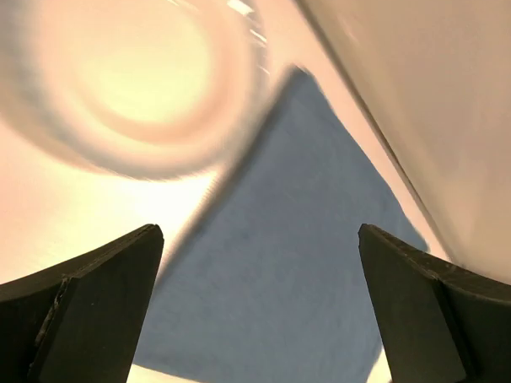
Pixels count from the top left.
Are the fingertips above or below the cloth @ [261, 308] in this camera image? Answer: The fingertips appear above the cloth @ [261, 308] in the camera image.
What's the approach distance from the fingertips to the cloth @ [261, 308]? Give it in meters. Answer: I'd say 0.067 m.
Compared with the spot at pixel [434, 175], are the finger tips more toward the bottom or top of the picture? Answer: The finger tips are nearer the bottom of the picture than the spot at pixel [434, 175].
